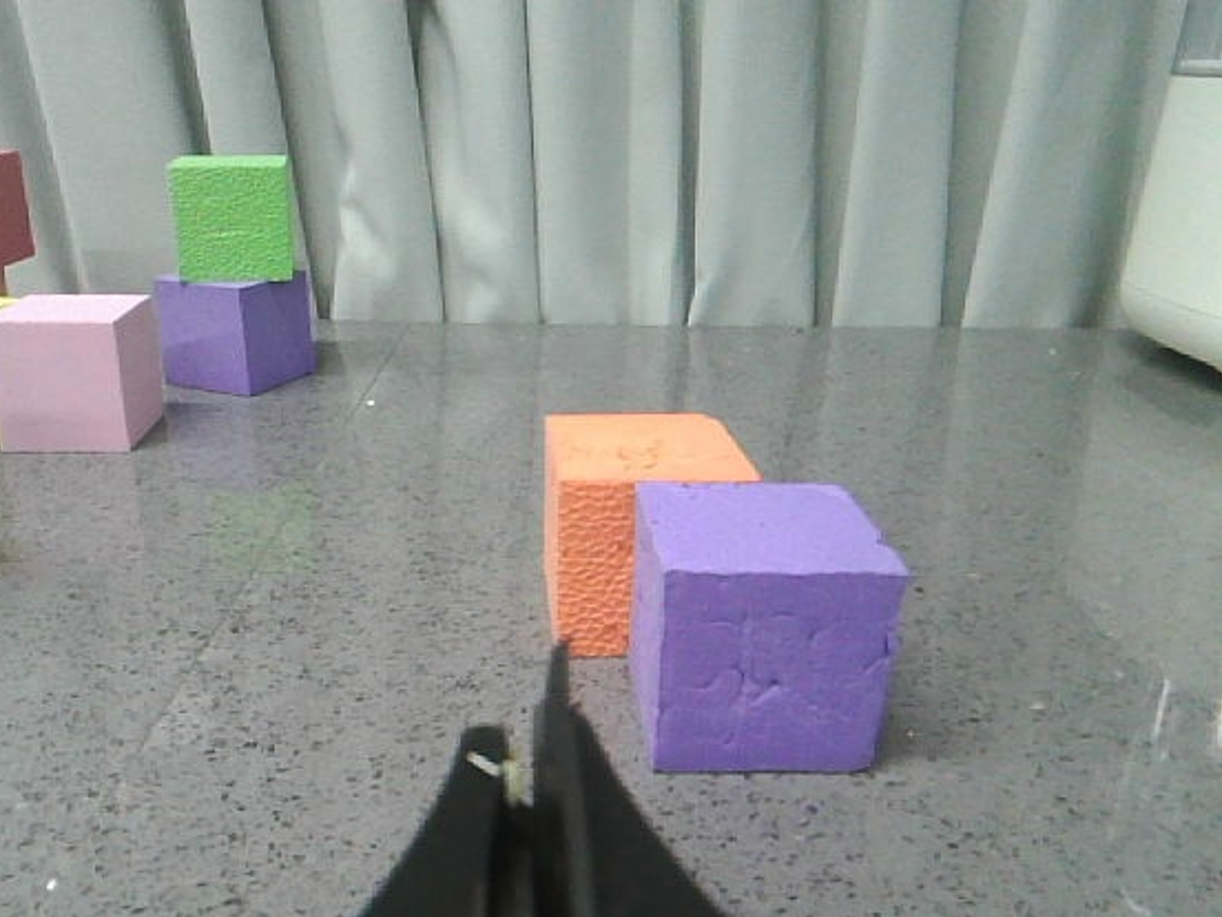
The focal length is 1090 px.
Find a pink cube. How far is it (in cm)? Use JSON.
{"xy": [74, 371], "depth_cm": 49.8}
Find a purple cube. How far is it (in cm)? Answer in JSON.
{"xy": [767, 630], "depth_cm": 26.8}
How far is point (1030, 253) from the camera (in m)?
0.740
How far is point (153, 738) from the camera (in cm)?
29.9
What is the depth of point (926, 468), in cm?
49.7
